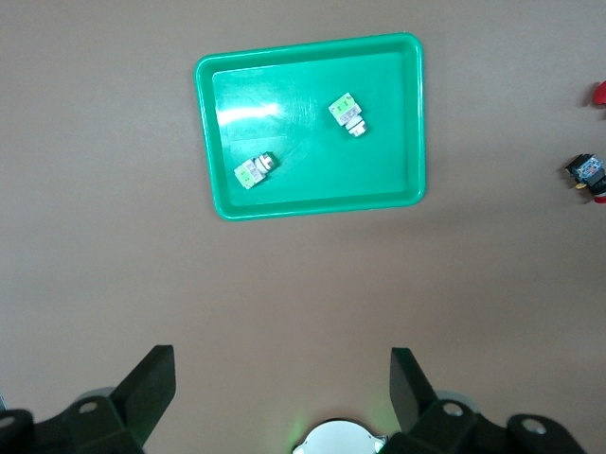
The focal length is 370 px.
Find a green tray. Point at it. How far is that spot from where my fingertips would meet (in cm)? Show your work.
Where the fingertips would meet: pixel (282, 369), depth: about 16.4 cm
Green tray: pixel (266, 98), depth: about 57.1 cm
Ahead = object depth - fingertip depth = 57.1 - 16.4 = 40.7 cm
Right of the fingertips: about -5.1 cm
Down from the fingertips: about -26.9 cm
Total distance = sqrt(ahead^2 + right^2 + down^2) = sqrt(40.7^2 + (-5.1)^2 + (-26.9)^2) = 49.1 cm
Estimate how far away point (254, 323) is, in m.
0.67
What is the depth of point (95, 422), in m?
0.10
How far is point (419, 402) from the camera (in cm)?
11.5
